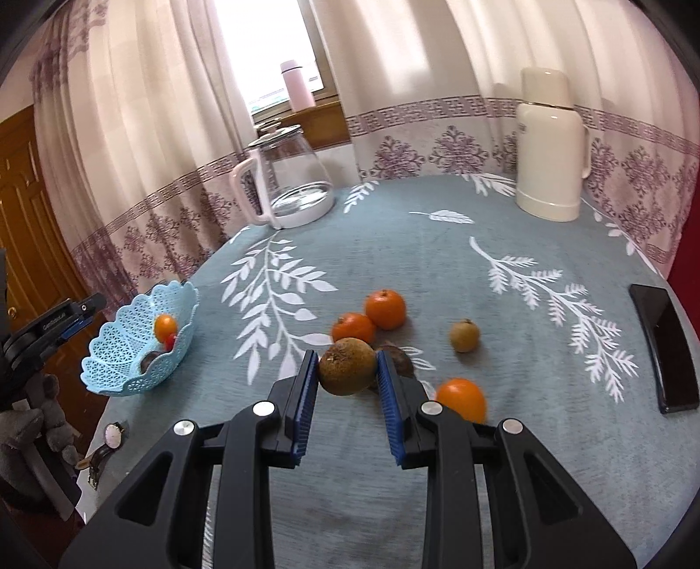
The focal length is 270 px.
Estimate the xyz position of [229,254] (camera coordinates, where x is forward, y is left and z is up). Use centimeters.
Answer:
(48.3, 22.9, 6.5)

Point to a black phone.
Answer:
(662, 345)

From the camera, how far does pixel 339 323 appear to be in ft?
0.80

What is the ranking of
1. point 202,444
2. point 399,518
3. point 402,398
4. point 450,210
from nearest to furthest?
1. point 202,444
2. point 402,398
3. point 399,518
4. point 450,210

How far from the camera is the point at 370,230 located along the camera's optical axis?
1.371 ft

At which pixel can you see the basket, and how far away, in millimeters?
(131,363), 295 millimeters

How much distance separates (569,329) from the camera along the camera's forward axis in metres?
0.19

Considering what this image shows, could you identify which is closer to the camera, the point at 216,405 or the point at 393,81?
the point at 216,405

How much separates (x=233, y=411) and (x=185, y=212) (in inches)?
30.31

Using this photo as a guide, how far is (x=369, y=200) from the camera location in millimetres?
522

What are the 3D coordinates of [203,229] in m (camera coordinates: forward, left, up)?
(0.784, 0.478, 0.196)

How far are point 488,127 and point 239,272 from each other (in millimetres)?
601

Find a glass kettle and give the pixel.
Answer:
(290, 174)

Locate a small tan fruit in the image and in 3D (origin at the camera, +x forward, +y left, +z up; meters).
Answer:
(464,335), at (0.208, -0.097, -0.039)

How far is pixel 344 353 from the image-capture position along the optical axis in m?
0.11

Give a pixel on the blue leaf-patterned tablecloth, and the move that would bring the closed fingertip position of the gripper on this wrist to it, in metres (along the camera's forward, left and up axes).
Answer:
[437,262], offset (0.188, -0.109, 0.069)

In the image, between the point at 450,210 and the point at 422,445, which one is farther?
the point at 450,210

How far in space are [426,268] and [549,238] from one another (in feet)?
0.64

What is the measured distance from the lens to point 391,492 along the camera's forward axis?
14.0 cm

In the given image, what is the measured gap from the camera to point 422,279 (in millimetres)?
304

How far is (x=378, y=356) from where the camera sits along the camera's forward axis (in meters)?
0.11

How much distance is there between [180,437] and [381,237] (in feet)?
1.21

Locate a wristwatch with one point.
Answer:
[109,442]
